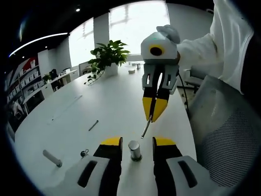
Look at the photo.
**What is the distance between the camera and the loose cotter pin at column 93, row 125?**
~259 mm

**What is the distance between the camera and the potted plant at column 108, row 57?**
~680 mm

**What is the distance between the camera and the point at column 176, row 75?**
~163 mm

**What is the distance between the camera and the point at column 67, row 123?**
~262 mm

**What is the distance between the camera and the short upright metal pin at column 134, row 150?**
~131 mm

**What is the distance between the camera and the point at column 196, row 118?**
~232 mm

